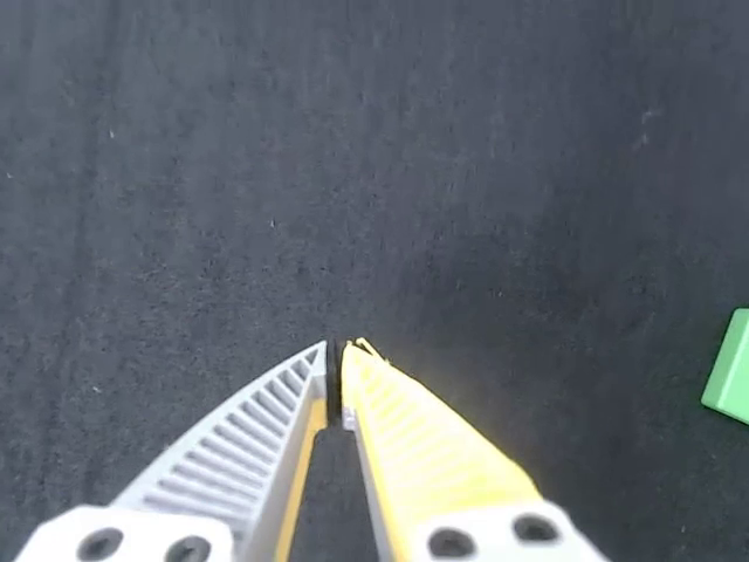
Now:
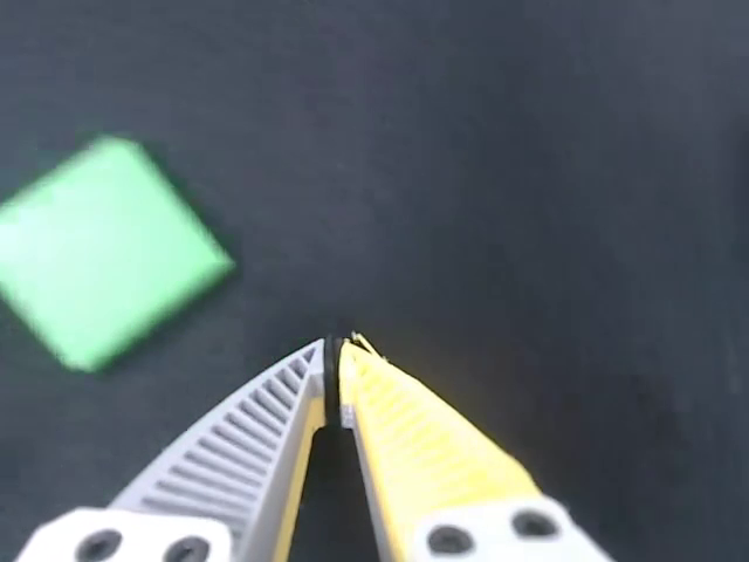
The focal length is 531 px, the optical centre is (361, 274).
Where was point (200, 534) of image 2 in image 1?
on the gripper
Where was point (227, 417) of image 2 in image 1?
on the gripper
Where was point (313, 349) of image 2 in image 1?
moved
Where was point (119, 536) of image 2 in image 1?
on the gripper
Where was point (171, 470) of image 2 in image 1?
on the gripper
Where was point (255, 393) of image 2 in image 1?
on the gripper
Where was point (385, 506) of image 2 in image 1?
on the gripper
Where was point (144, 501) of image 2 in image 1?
on the gripper
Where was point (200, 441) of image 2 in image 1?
on the gripper
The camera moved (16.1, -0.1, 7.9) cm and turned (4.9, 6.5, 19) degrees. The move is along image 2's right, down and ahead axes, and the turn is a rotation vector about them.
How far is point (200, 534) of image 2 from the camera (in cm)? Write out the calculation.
Match in image 1: it moves with the camera, so can't triangulate
Depth by eye ≈ 7.0 cm
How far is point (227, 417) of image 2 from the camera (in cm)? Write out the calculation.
Match in image 1: it moves with the camera, so can't triangulate
Depth by eye ≈ 9.9 cm
